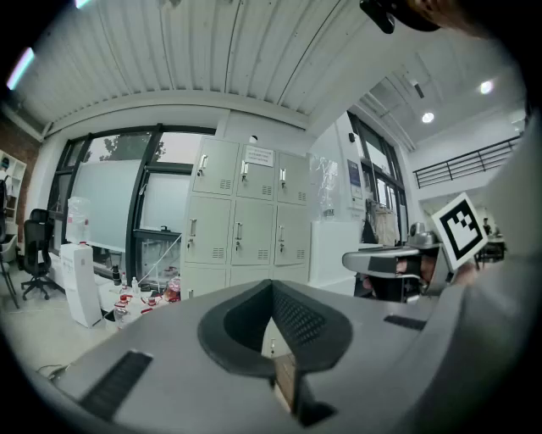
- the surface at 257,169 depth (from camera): 90.8 cm
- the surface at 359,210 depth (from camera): 185.8 cm
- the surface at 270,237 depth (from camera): 87.8 cm
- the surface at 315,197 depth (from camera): 111.0 cm
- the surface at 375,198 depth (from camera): 253.0 cm
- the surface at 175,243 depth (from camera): 134.6 cm
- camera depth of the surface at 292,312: 7.7 cm
